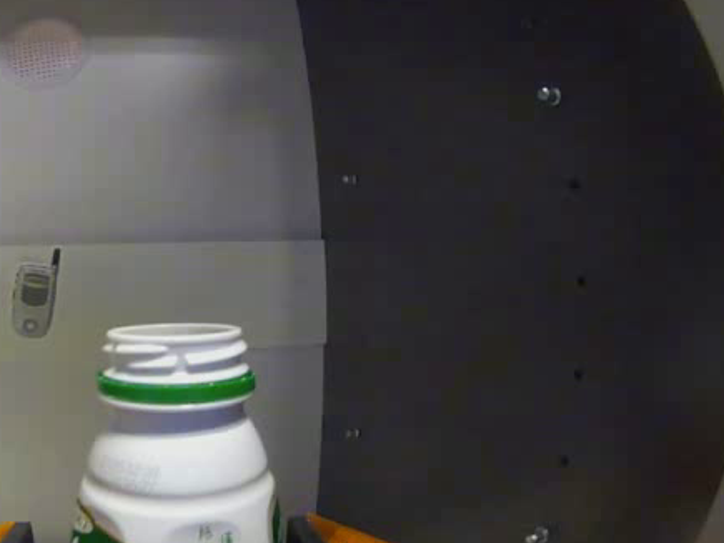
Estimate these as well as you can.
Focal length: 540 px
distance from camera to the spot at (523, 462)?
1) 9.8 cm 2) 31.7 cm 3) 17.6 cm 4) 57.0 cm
3) 17.6 cm
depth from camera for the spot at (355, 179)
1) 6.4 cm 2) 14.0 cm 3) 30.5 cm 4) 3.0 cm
3) 30.5 cm
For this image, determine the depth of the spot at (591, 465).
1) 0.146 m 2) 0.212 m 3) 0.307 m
1) 0.146 m
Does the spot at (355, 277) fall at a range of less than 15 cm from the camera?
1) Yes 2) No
2) No
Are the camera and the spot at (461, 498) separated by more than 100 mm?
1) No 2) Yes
2) Yes
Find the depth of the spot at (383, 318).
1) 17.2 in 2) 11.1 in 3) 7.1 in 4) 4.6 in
2) 11.1 in
